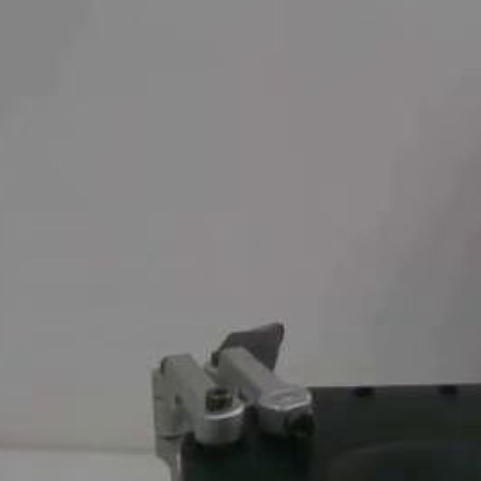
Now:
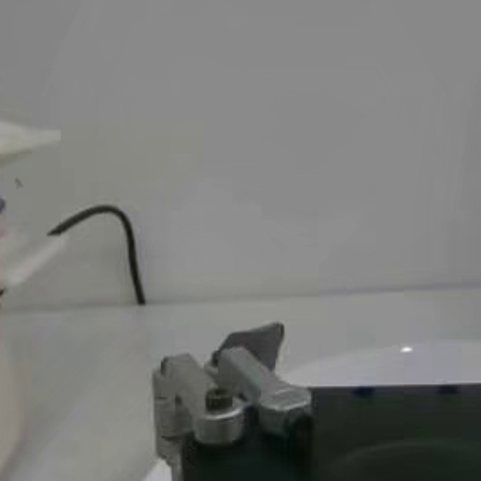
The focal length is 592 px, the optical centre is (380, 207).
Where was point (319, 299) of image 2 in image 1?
[132, 461]
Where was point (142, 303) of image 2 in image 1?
out of view
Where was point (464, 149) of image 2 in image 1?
[323, 309]
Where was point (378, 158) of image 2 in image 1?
[231, 306]
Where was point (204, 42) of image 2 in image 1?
[63, 155]
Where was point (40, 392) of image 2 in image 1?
out of view
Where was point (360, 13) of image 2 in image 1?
[238, 156]
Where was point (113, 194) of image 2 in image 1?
out of view
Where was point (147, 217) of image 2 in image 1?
out of view
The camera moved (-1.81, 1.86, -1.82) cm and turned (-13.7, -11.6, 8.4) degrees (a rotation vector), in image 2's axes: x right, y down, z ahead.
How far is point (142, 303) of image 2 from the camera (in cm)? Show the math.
Same point in image 1: out of view, so can't triangulate
Estimated depth ≈ 59.7 cm
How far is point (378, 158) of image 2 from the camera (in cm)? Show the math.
Same point in image 1: (231, 306)
Lens distortion: small
Without the rotation = (231, 306) rotated by (13.7, 11.6, -8.4) degrees = (360, 174)
Parallax in x = 360 − 378 = -18 px
Pixels from centre = 360 − 380 = -20 px
Depth = (focal length × move right − pixels from centre × move ahead) ÷ parallax = (592 × (-1.81) − (-20) × (-1.82)) ÷ (-18) = (-1071.52 − 36.4) ÷ (-18) = -1107.92 ÷ (-18) = 61.6 cm
